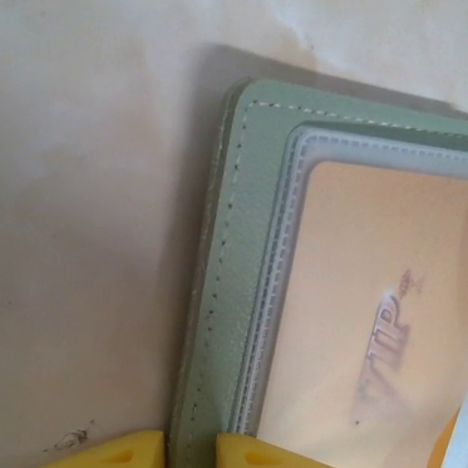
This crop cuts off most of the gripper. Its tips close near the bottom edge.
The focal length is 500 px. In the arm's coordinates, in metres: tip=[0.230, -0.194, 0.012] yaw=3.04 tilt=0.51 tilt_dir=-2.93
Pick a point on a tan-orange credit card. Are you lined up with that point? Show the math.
Tan-orange credit card: at (383, 346)
Going straight down, the gripper lands at: (190, 455)
Error right in the image ≈ 0.043 m
Error up in the image ≈ 0.015 m
Image right, in the arm's axes = (cos(yaw), sin(yaw)) = (cos(3.04), sin(3.04)) = (-0.995, 0.101)
Image up, in the arm's axes = (-sin(yaw), cos(yaw)) = (-0.101, -0.995)
Move = error right × image right + error up × image up = 0.043 × (-0.995, 0.101) + 0.015 × (-0.101, -0.995) = (-0.044, -0.011) m
New position = tip + move = (0.230, -0.194) + (-0.044, -0.011) = (0.186, -0.205) m
Distance to move = √((-0.044)² + (-0.011)²) = 0.045 m
Lined up (within 0.02 m)? 0.045 ≥ 0.02, so no
